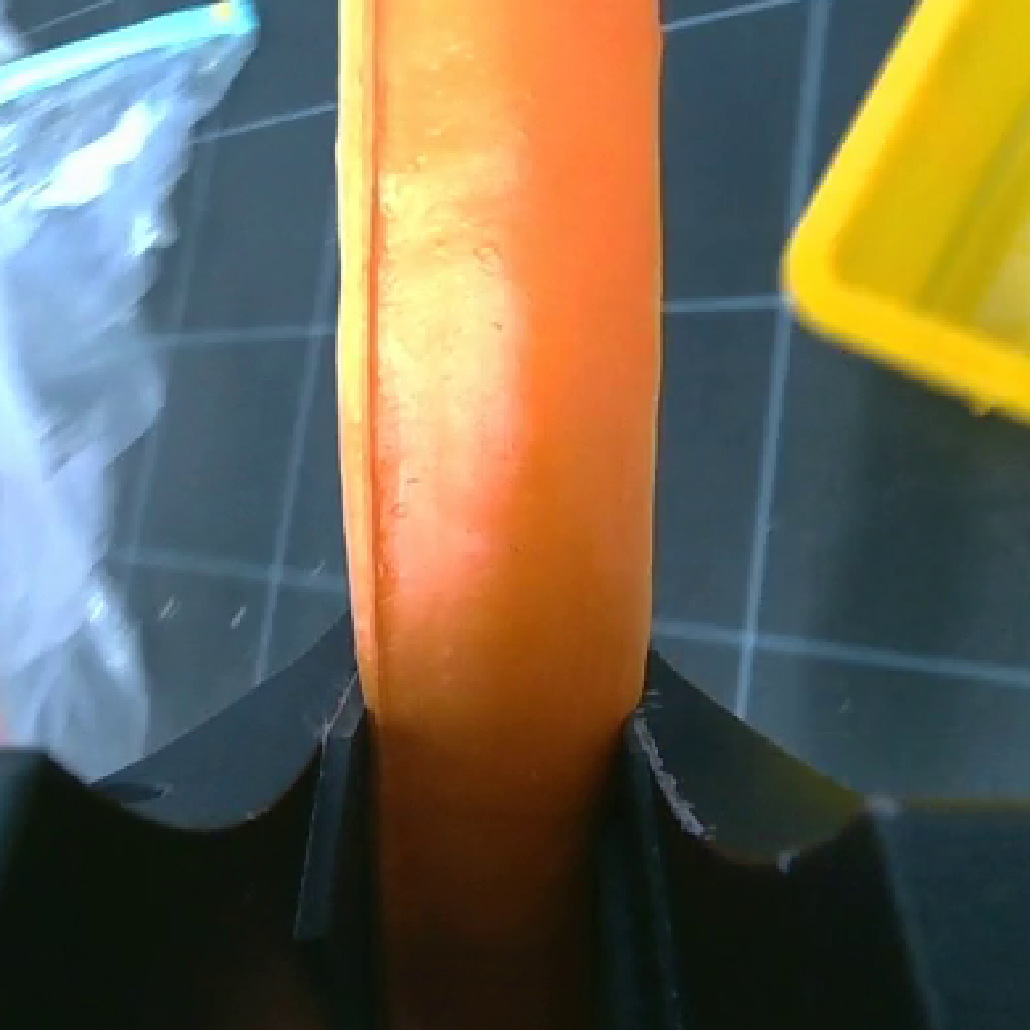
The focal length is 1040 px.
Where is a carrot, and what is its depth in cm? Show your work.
Location: (500, 283)
Edges: (344, 479), (651, 479)
Span in pixels = 651 - 344 = 307 px
Real span ≈ 2.6 cm
Depth = focal length × real span / span in pixels = 1040 × 2.6 / 307 = 8.8 cm
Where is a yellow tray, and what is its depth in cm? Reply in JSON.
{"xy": [1018, 236], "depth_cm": 28.8}
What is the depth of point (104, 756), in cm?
47.1
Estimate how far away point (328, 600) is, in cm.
42.0
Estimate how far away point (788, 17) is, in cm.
34.5
